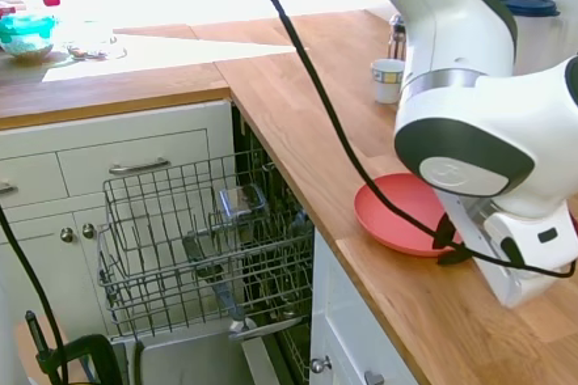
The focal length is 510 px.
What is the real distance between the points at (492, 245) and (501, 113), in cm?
20.0
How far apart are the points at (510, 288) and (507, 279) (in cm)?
1.0
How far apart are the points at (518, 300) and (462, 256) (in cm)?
10.3
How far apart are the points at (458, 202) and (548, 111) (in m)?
0.211
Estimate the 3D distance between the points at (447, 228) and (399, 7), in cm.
28.8
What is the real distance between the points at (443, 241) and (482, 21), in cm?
29.6
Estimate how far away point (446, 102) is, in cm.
39.2
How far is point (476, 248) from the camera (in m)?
0.559
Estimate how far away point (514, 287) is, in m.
0.510
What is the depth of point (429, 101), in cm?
40.0
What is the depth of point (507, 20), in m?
0.448
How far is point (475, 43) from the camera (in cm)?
41.9
